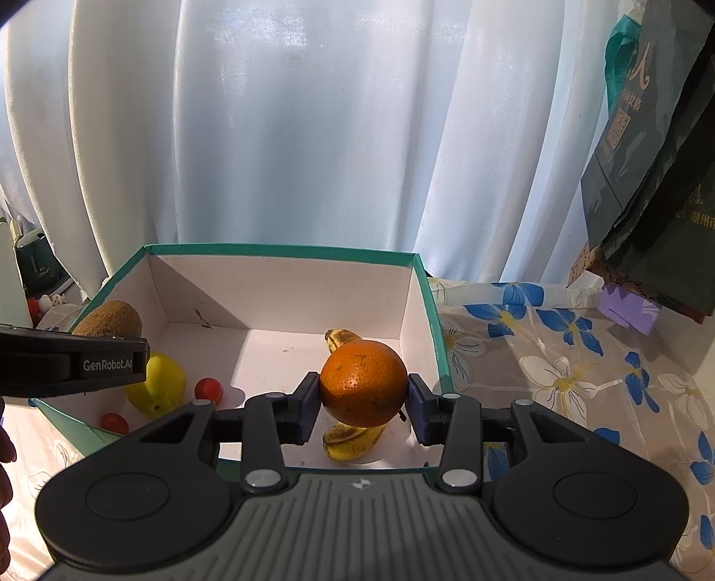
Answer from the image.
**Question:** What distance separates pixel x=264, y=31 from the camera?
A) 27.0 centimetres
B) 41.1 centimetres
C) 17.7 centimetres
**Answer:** A

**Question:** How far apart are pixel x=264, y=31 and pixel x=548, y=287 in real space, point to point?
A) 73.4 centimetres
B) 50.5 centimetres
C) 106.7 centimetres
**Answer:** B

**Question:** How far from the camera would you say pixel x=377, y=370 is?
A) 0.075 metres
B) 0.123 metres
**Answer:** B

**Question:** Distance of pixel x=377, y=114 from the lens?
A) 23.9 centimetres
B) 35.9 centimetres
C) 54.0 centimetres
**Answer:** B

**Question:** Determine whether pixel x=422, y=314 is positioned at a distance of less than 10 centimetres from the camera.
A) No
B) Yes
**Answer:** A

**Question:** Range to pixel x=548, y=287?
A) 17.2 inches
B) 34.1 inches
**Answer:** A

